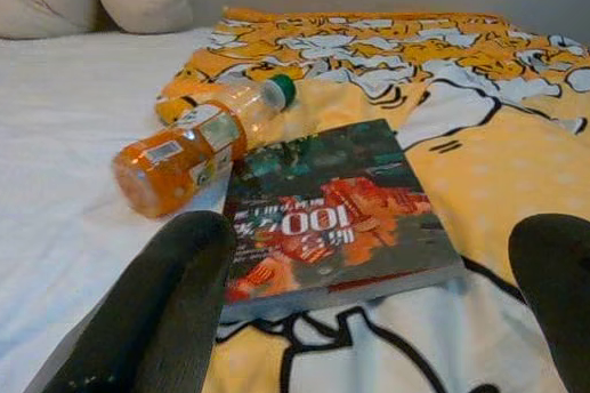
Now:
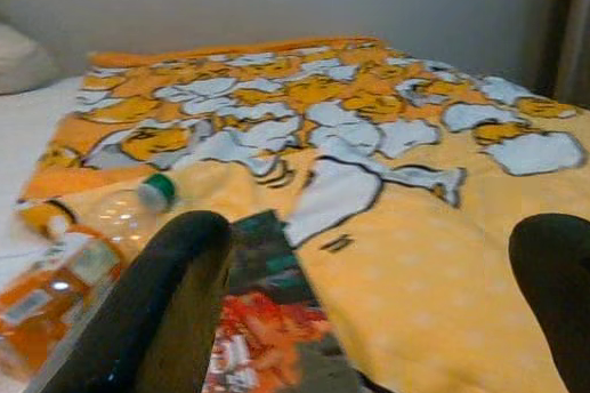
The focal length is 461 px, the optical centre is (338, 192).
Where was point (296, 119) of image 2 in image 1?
[410, 69]
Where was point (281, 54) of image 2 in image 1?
[399, 22]
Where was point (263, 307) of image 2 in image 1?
[366, 188]
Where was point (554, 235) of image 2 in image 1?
on the gripper
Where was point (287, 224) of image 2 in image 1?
[396, 132]
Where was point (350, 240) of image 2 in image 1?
[461, 144]
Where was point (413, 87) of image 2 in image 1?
[536, 56]
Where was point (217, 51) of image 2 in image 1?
[338, 15]
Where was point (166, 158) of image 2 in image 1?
hidden
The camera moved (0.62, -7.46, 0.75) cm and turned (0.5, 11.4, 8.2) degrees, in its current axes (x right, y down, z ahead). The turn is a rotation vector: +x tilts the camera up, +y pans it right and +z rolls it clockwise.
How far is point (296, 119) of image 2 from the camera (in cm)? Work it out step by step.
Same point in image 1: (410, 69)
Lens distortion: small
Corrected for the turn = (410, 69) rotated by (-0.5, -11.4, -8.2) degrees = (300, 72)
Disparity in y = 72 − 119 = -47 px
Pixels from centre = 72 − 192 = -120 px
Depth = (focal length × move down − pixels from centre × move ahead) ÷ disparity = (461 × (-7.46) − (-120) × 0.75) ÷ (-47) = (-3439.06 − (-90)) ÷ (-47) = -3349.06 ÷ (-47) = 71.3 cm
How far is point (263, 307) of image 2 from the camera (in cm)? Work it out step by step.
Same point in image 1: (366, 188)
Lens distortion: small
Corrected for the turn = (366, 188) rotated by (-0.5, -11.4, -8.2) degrees = (274, 195)
Disparity in y = 195 − 307 = -112 px
Pixels from centre = 195 − 192 = 3 px
Depth = (focal length × move down − pixels from centre × move ahead) ÷ disparity = (461 × (-7.46) − 3 × 0.75) ÷ (-112) = (-3439.06 − 2.25) ÷ (-112) = -3441.31 ÷ (-112) = 30.7 cm
